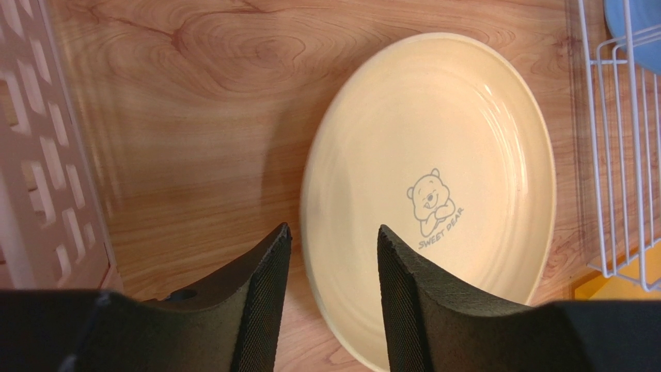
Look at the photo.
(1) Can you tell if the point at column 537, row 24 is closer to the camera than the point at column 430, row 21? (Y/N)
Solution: N
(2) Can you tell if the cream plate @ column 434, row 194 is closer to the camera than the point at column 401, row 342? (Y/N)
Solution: N
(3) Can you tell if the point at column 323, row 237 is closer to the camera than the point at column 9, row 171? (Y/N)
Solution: N
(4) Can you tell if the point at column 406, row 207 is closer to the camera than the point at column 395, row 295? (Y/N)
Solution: N
